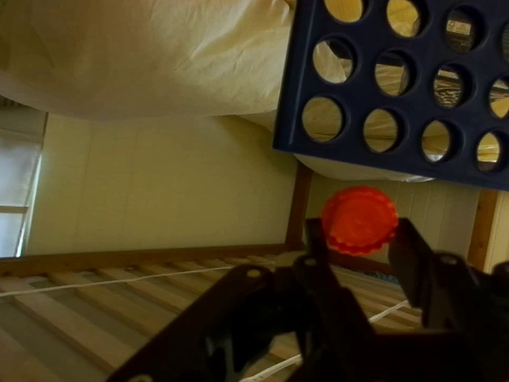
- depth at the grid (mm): 217
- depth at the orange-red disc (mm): 158
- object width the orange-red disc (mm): 31
